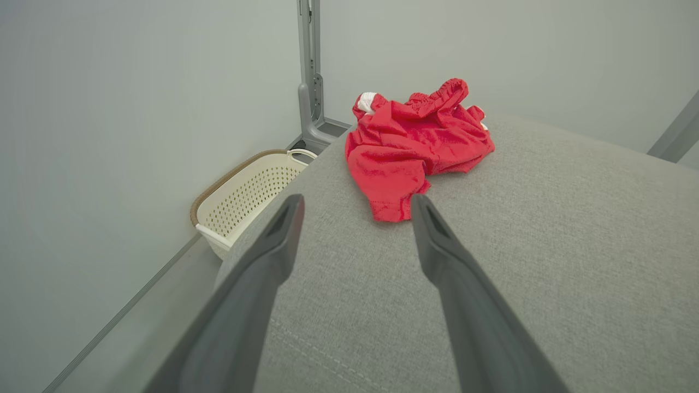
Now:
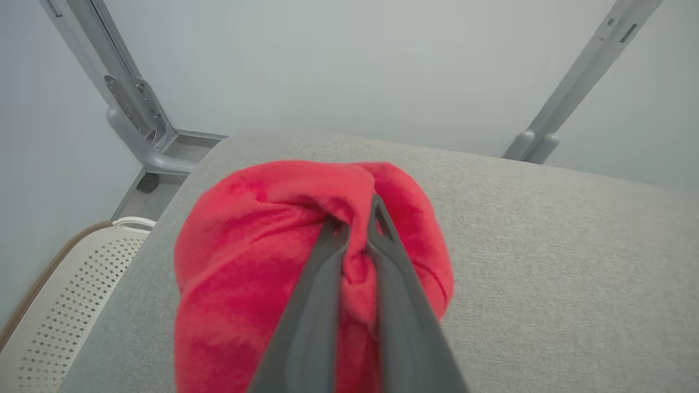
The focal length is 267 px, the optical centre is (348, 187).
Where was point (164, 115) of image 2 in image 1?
[321, 104]
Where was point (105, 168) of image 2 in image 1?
[286, 120]
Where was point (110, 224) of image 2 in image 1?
[285, 151]
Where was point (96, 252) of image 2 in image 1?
[266, 170]
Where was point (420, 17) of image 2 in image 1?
[555, 44]
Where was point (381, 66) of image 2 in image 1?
[512, 82]
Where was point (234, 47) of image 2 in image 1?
[396, 56]
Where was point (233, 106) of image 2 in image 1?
hidden
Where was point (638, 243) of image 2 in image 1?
out of view
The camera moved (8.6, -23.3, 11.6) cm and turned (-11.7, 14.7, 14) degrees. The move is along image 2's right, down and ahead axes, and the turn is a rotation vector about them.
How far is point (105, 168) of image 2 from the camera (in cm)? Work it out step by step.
In image 1: (286, 120)
Lens distortion: too large to triangulate
Depth ~ 54.9 cm
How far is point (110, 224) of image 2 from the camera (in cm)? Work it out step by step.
In image 1: (285, 151)
Lens distortion: too large to triangulate
Depth ~ 50.4 cm
